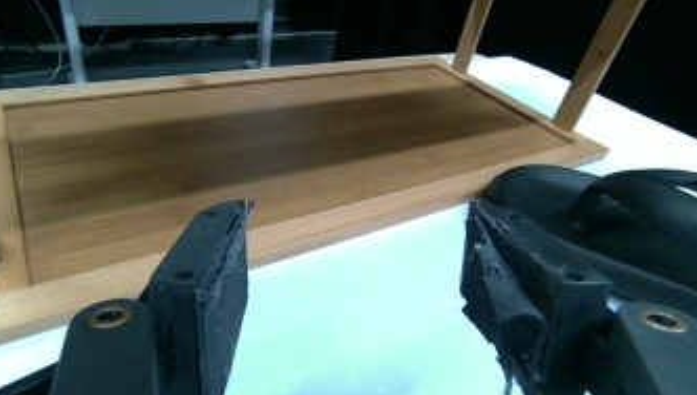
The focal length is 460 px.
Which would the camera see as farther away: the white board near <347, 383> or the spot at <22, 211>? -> spot at <22, 211>
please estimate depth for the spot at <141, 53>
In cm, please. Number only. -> 203.2
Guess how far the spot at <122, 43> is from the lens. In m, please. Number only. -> 2.007
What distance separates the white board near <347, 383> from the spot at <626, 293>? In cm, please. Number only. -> 16.6
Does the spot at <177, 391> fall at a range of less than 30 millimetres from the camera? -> No
